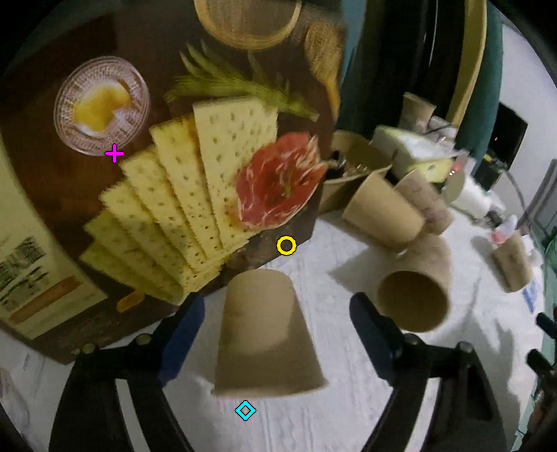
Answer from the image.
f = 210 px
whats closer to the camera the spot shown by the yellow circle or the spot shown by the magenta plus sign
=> the spot shown by the magenta plus sign
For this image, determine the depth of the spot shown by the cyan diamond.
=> approximately 0.123 meters
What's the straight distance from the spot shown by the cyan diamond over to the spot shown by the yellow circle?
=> approximately 0.159 meters
